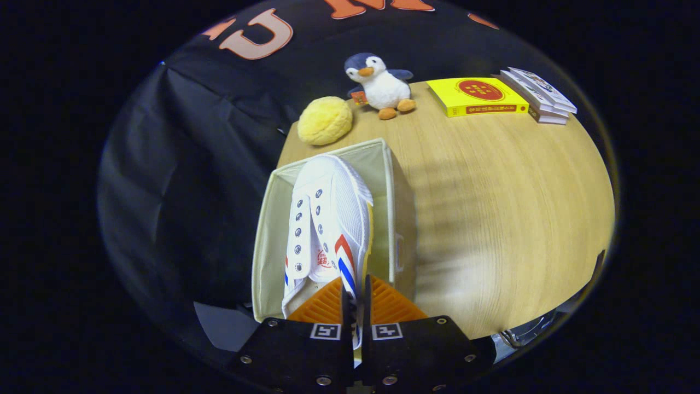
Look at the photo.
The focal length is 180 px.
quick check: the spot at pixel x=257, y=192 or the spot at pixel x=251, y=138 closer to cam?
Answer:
The spot at pixel x=251, y=138
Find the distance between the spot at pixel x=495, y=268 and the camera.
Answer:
Roughly 20.8cm
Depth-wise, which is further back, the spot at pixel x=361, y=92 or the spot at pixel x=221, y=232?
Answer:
The spot at pixel x=221, y=232
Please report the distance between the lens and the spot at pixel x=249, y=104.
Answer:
Roughly 64.2cm
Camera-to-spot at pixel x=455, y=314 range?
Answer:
Roughly 20.6cm
